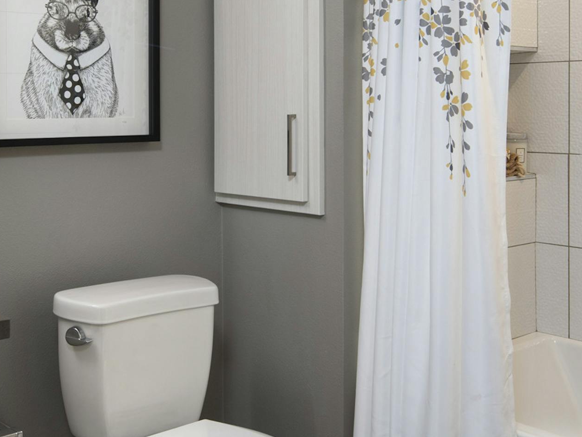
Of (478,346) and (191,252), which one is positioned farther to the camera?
(191,252)

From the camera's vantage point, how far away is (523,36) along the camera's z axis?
2589 mm

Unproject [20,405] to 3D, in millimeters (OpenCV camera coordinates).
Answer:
(-690, 476, 2229)

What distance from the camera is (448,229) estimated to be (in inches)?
79.1

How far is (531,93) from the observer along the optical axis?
2717mm

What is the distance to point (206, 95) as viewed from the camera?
253cm

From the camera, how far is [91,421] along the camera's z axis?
6.84ft

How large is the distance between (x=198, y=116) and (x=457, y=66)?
811 millimetres

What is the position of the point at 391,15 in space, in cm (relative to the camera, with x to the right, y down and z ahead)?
(22, -46, 210)

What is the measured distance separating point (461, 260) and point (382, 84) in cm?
45

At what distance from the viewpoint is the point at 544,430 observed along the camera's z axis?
8.39ft

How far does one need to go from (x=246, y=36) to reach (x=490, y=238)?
2.82 ft

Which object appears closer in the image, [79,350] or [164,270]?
[79,350]

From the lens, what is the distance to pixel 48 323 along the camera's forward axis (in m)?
2.27

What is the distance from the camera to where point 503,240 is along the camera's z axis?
2.04 m

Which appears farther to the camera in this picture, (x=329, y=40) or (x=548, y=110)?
(x=548, y=110)

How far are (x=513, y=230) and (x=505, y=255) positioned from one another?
0.66 metres

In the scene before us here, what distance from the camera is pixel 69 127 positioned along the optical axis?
2239 millimetres

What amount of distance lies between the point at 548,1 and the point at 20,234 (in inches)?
63.8

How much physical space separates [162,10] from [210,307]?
814 millimetres

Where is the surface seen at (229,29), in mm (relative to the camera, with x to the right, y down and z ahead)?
(-170, -512, 2459)
